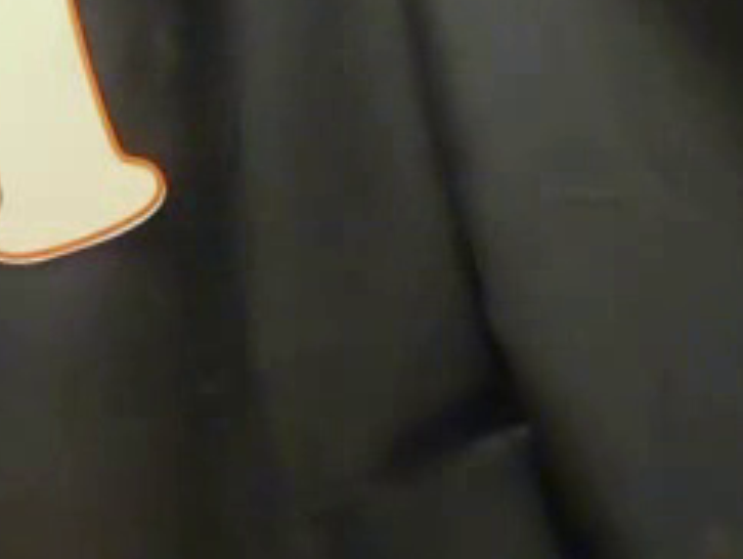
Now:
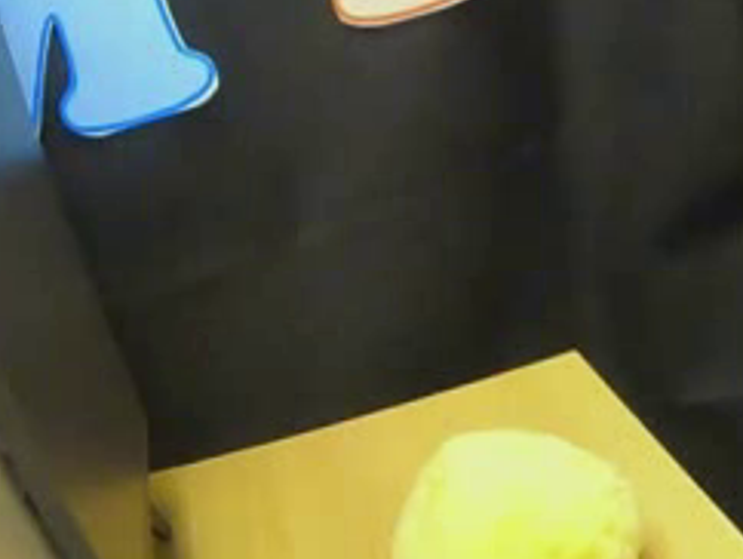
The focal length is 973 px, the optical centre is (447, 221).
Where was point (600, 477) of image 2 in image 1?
out of view
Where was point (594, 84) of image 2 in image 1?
[280, 300]
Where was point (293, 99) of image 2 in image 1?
out of view
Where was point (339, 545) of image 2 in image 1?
out of view
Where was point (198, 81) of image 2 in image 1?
out of view
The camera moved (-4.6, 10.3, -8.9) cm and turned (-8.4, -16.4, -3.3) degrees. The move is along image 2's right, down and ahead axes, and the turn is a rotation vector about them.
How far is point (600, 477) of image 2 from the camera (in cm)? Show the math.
In image 1: out of view, so can't triangulate
Depth ~ 58.9 cm
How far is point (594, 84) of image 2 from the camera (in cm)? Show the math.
In image 1: (280, 300)
Lens distortion: too large to triangulate
Depth ~ 92.5 cm
